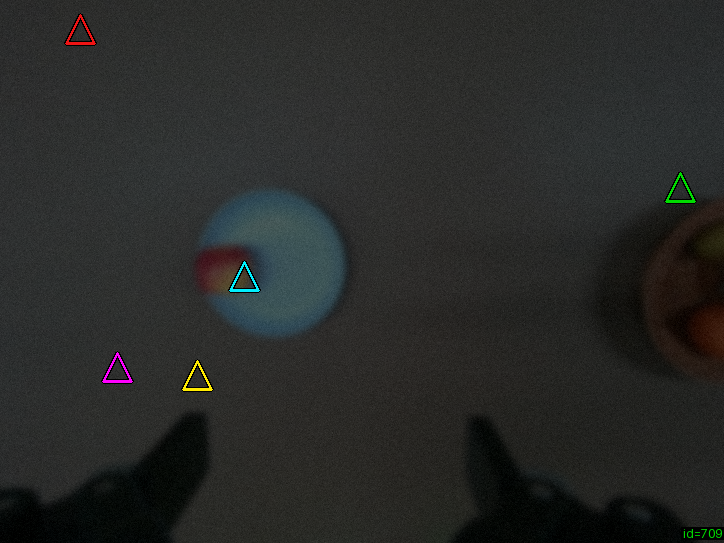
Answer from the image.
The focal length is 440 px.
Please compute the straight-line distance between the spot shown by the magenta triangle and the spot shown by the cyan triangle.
approx. 270 millimeters
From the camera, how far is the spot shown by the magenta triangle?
approx. 651 millimeters
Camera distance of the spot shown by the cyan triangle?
approx. 564 millimeters
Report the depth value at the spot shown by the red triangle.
approx. 572 millimeters
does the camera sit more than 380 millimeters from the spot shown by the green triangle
yes
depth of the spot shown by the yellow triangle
approx. 649 millimeters
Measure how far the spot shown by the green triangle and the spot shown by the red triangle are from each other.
approx. 819 millimeters
